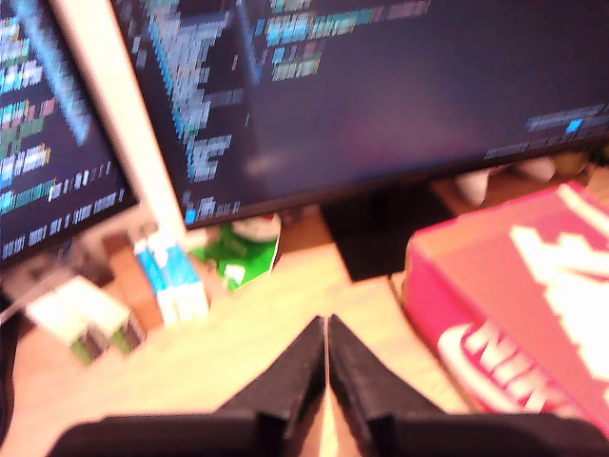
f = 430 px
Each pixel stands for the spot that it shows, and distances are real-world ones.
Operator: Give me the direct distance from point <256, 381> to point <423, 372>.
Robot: 0.366 m
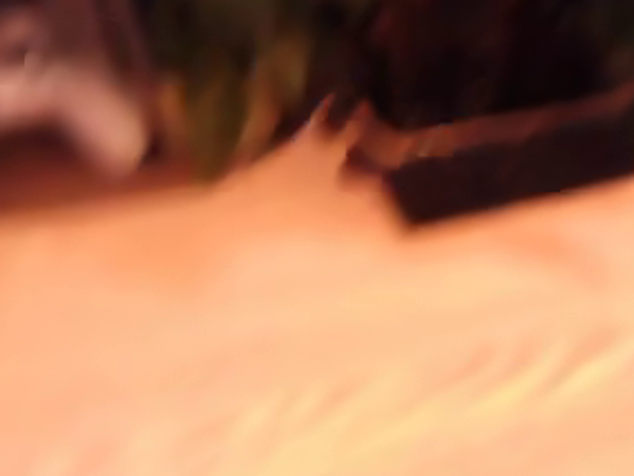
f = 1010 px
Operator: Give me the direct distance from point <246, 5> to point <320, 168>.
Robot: 0.120 m
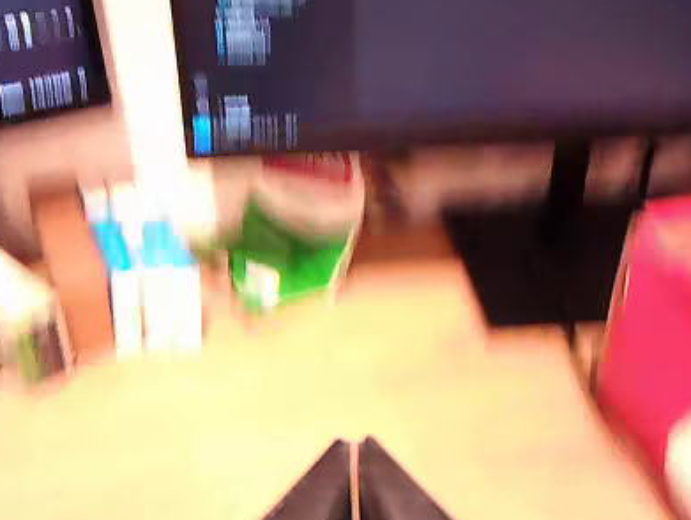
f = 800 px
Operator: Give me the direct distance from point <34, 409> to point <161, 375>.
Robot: 0.075 m
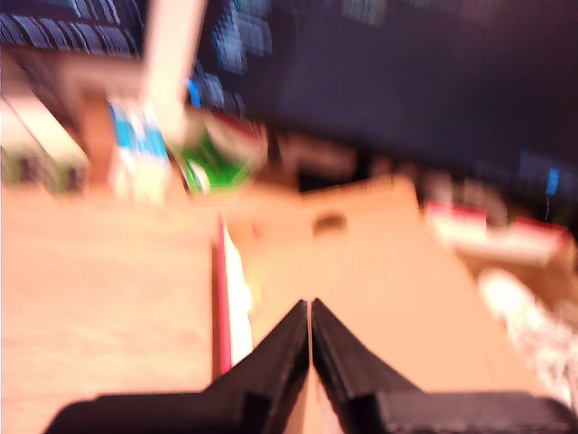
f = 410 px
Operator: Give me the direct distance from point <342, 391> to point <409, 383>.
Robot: 0.014 m
